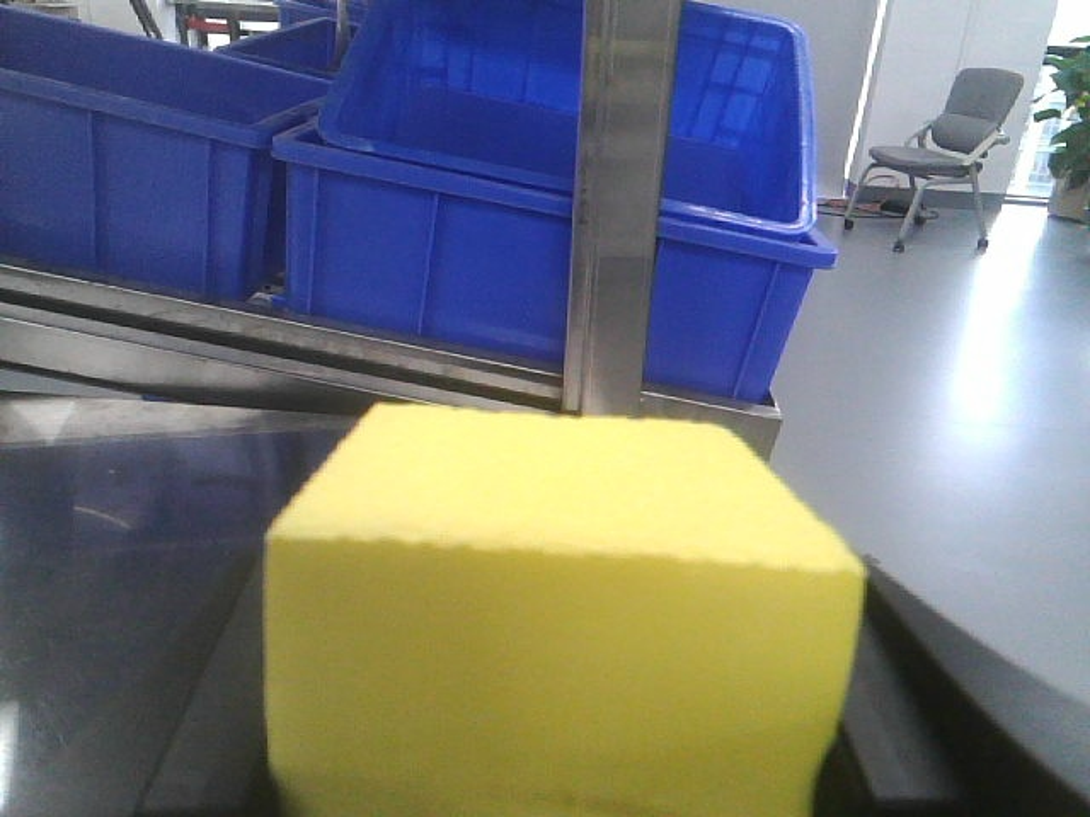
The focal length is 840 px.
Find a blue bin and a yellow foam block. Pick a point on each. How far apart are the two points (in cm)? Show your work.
Blue bin: pixel (138, 165), depth ≈ 72.8 cm
Yellow foam block: pixel (535, 617), depth ≈ 7.5 cm
Difference in the image plane ≈ 40.1 cm
Depth difference = 72.8 − 7.5 = 65.3 cm
Straight-line distance = √(difference in the image plane² + depth difference²) = √(40.1² + 65.3²) = 76.6 cm
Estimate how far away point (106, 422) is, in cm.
66.1
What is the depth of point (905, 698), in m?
0.086
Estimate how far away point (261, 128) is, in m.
0.709
